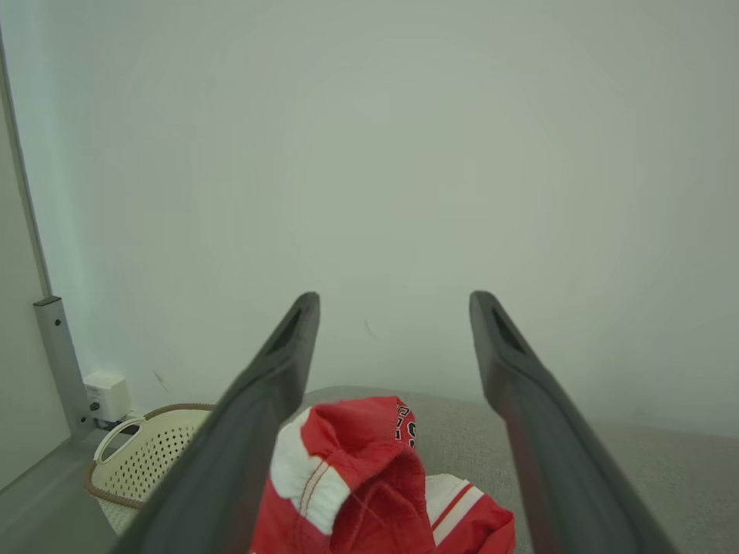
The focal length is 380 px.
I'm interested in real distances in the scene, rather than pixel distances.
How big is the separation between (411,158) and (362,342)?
0.286 m

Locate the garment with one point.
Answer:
(351, 477)

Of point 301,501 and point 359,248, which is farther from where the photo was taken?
point 359,248

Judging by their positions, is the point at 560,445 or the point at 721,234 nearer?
the point at 560,445

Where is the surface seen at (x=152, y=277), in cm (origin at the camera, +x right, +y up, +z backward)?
(-37.8, -0.1, -66.6)

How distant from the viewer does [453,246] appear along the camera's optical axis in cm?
52.0

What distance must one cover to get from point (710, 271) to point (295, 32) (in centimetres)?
63.0

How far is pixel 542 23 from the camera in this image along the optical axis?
430 mm

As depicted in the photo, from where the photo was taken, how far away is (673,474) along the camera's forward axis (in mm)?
318

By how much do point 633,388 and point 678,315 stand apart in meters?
0.116

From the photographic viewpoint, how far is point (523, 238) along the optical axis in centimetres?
49.2

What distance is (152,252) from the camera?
65.4cm

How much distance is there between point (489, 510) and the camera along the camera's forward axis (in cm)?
24.9

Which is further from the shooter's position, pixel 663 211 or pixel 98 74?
pixel 98 74

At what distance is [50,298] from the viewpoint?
66.8 centimetres

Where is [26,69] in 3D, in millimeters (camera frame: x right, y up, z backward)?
(-544, 329, -578)

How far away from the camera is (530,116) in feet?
1.500

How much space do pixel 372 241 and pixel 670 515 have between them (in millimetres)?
430
